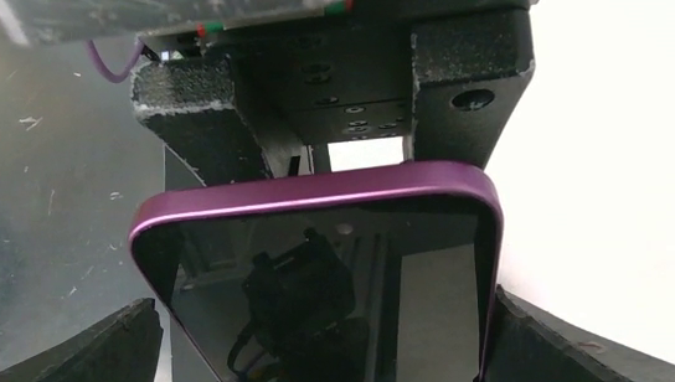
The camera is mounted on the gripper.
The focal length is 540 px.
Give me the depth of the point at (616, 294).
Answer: The scene depth at the point at (616, 294) is 339 mm.
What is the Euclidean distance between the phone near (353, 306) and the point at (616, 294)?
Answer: The point at (616, 294) lies at a distance from the phone near (353, 306) of about 284 mm.
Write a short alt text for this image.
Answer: A phone with a purple frame and a glossy dark screen at a black gripper.
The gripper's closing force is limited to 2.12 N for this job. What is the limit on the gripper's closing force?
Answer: 2.12 N
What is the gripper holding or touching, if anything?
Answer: A purple-edged phone
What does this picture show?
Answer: A purple-edged phone with a dark, reflective screen sits at a black robotic gripper, with a scuffed dark surface on the left and a bright white area on the right.
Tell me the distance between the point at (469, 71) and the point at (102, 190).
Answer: The straight-line distance between the point at (469, 71) and the point at (102, 190) is 449 mm.
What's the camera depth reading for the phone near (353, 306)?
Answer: From where the picture was taken, the phone near (353, 306) is about 118 mm away.
